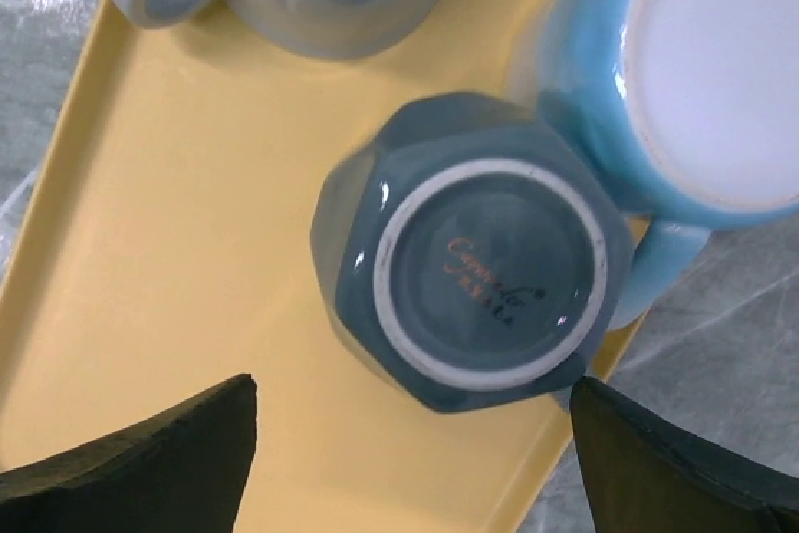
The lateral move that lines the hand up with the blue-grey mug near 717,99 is 2.8 inches to the right.
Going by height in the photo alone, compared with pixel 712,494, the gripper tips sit higher.
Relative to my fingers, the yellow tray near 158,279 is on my left.
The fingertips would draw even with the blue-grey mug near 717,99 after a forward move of 1.6 inches.
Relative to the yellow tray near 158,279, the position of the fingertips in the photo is lower.
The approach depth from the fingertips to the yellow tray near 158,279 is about 2.6 inches.
